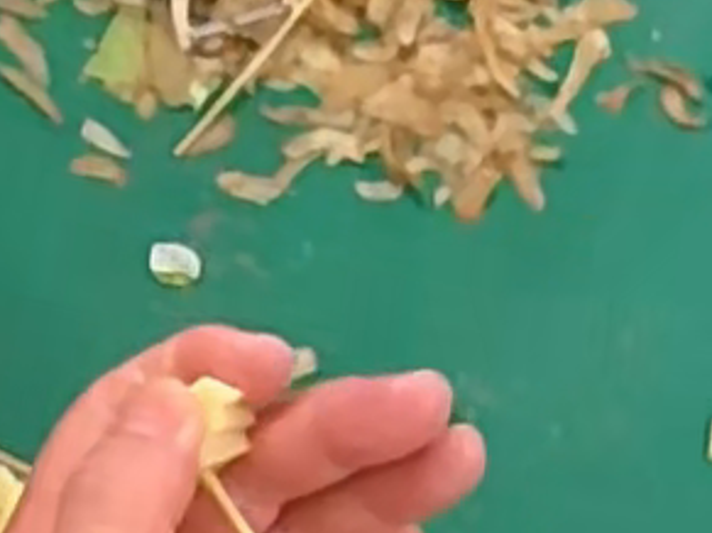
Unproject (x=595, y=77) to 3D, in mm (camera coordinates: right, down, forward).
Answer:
(113, -91, 764)

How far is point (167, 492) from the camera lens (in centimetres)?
27.0

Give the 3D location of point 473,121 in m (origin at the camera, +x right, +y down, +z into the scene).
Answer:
(0.054, -0.069, 0.746)

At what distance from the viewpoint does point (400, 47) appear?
0.755 m

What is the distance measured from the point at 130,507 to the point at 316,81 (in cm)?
49.8

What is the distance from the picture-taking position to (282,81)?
2.445 ft

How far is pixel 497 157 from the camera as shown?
0.742 metres

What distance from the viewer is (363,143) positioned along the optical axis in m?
0.736

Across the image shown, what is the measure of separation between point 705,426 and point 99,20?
1.096 ft

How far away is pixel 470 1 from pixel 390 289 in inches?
6.08

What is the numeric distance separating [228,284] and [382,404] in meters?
0.422

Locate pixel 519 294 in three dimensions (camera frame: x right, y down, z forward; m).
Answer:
(0.073, 0.013, 0.726)

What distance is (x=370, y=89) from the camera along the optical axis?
74.8cm

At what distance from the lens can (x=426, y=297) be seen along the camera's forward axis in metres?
0.717

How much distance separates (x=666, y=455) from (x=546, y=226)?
0.383 ft

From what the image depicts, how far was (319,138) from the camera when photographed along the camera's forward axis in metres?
0.735

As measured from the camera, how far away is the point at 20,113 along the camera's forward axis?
0.720m

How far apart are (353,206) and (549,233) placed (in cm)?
9.1
